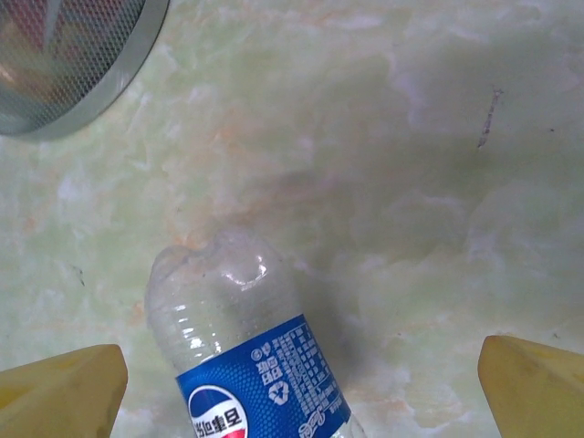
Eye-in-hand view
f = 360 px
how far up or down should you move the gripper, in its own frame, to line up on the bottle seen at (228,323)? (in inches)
Shift 0.9 inches down.
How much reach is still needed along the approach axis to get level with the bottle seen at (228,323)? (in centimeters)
Approximately 3.9 centimeters.
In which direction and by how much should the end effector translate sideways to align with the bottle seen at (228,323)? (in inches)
Approximately 1.1 inches to the left.
